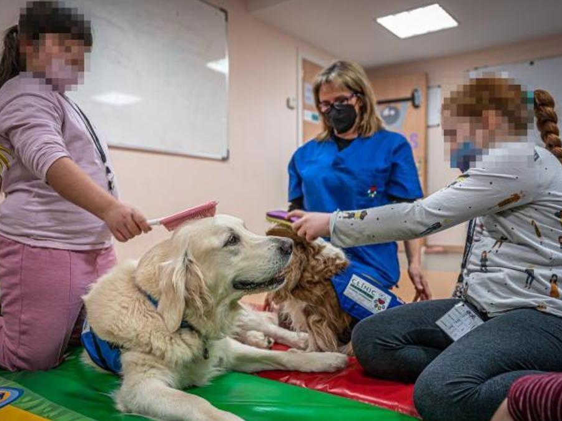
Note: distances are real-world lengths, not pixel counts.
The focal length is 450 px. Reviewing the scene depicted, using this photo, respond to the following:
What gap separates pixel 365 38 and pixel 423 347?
509 cm

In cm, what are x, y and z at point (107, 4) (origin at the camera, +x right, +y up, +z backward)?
(-132, 156, -338)

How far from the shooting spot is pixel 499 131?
1.19 m

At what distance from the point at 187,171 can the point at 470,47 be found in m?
4.29

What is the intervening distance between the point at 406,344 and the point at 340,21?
4550 mm

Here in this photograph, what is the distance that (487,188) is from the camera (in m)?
1.15

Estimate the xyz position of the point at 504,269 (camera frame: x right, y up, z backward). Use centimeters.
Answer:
(60, -16, -119)

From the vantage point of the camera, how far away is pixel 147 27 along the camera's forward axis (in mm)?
3698

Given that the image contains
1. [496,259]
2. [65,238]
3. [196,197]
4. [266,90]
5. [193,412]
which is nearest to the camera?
[193,412]

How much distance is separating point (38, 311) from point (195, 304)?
568 millimetres

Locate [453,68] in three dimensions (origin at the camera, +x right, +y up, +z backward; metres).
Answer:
(2.40, 1.97, -6.23)

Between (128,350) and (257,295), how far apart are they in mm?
1795

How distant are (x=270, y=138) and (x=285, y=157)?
1.24 feet

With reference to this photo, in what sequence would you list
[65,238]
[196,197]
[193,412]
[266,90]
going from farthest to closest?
[266,90]
[196,197]
[65,238]
[193,412]

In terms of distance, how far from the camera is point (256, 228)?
16.2 ft

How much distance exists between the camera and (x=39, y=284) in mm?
1414

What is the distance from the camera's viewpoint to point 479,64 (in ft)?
19.8

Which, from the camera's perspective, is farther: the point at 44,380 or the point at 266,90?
the point at 266,90

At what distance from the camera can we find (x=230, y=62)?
14.9 feet

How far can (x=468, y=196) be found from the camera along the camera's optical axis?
3.87 ft

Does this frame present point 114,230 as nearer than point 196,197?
Yes

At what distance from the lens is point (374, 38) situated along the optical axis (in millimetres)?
5669

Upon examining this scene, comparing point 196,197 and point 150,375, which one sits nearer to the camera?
point 150,375
